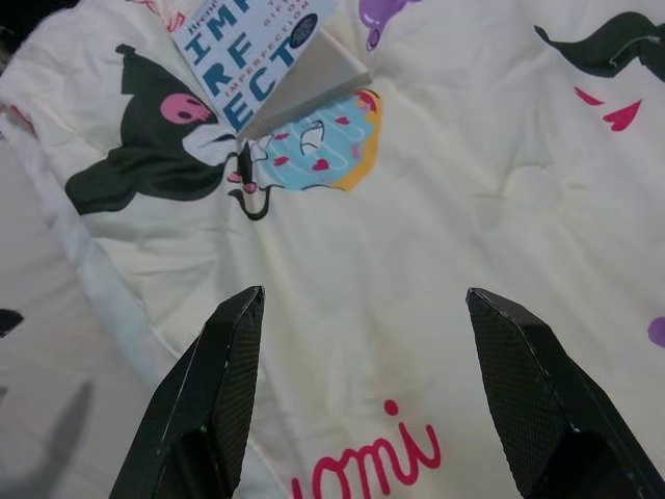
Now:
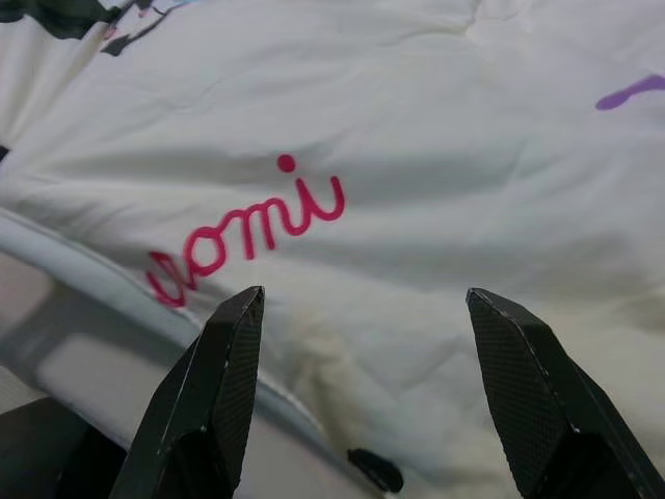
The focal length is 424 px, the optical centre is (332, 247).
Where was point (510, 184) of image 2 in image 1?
hidden
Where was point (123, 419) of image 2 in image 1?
out of view
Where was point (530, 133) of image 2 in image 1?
hidden
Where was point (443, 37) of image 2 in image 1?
[424, 201]
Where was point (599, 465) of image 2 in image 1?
on the gripper
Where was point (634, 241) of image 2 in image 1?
hidden
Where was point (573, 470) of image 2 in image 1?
on the gripper
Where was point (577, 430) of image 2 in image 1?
on the gripper
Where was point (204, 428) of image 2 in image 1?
on the gripper
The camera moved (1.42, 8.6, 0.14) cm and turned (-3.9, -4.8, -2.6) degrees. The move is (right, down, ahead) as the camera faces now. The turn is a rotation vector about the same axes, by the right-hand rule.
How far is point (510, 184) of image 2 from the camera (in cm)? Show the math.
In image 1: hidden, so can't triangulate
Depth by eye ≈ 18.0 cm
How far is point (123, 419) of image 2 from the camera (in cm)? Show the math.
In image 1: out of view, so can't triangulate
Depth by eye ≈ 24.1 cm
